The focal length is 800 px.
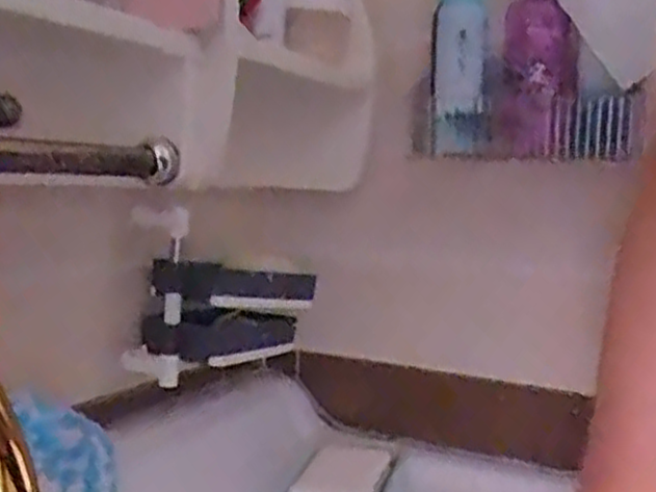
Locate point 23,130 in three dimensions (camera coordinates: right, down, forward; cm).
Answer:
(-18.9, -7.2, 49.2)

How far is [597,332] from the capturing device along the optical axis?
0.677m

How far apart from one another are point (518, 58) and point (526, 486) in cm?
33.3

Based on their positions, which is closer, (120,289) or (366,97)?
(120,289)

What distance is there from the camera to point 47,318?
0.558m

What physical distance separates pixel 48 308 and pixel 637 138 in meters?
0.439

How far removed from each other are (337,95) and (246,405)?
0.277 metres

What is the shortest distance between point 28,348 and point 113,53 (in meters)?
0.212

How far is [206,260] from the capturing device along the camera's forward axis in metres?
0.634

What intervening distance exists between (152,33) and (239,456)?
32.6 cm

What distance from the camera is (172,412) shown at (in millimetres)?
647

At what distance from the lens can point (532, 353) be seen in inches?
26.78

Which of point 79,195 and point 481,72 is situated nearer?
point 79,195

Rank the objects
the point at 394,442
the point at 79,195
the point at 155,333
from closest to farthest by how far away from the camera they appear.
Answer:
the point at 79,195
the point at 155,333
the point at 394,442

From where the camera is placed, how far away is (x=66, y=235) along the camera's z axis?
54.6 centimetres

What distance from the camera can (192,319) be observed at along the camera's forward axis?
24.20 inches

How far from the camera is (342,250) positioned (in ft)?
2.399

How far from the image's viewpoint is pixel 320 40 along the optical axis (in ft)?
2.112

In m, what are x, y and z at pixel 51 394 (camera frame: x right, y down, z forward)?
(-0.200, 0.107, 0.577)

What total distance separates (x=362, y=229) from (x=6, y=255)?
1.083 ft

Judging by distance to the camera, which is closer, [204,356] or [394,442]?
[204,356]

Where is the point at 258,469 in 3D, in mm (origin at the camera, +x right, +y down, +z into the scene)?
(-54, 174, 624)

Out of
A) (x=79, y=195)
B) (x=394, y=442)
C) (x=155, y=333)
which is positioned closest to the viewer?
(x=79, y=195)
